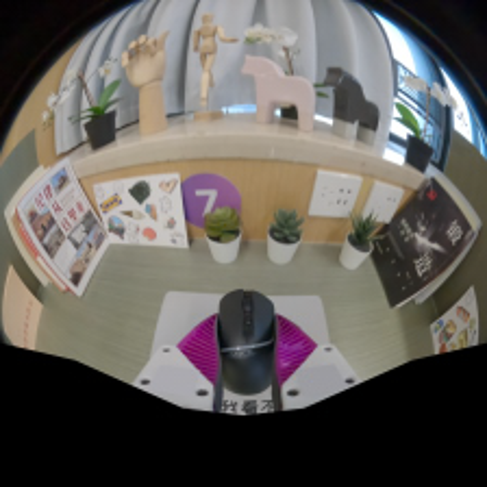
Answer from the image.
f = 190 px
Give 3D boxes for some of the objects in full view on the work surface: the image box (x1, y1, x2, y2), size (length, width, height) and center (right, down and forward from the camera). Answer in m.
potted succulent: [204, 207, 241, 263], [0.057, 0.037, 0.091], [-0.033, -0.005, 0.315] m
potted succulent: [267, 209, 304, 265], [0.054, 0.036, 0.094], [0.067, -0.002, 0.314] m

